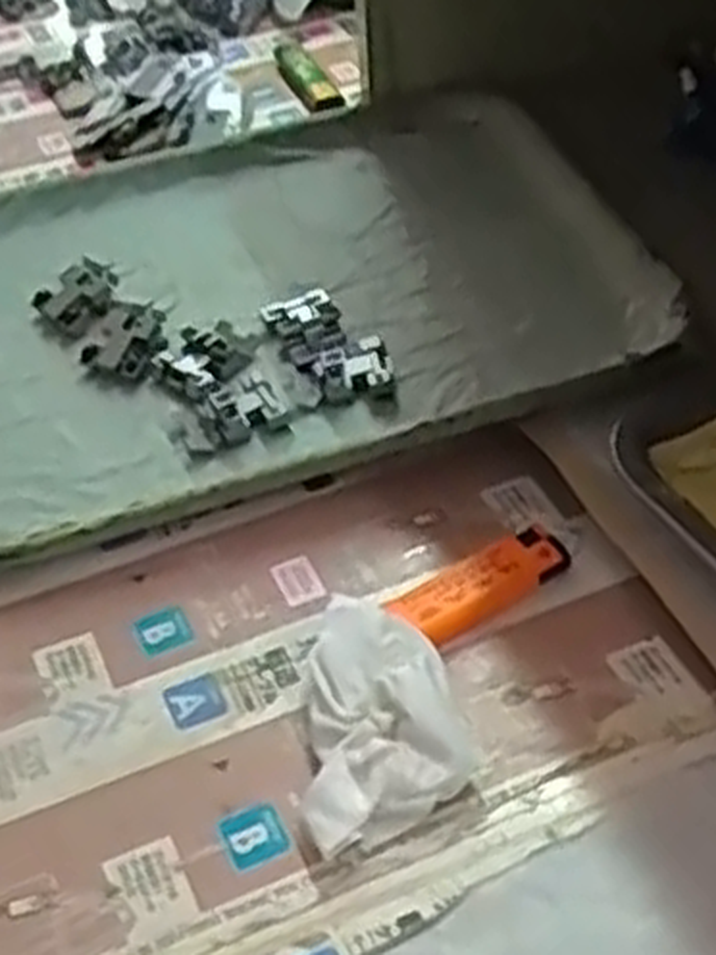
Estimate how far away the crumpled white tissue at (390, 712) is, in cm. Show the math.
Edge pixels: (367, 598), (367, 850)
Real size ≈ 8.7 cm
Size in the image = 850 − 598 = 252 px
Focal length ≈ 1260 px
Depth = focal length × real size ÷ size in the image = 1260 × 8.7 ÷ 252 = 43.5 cm
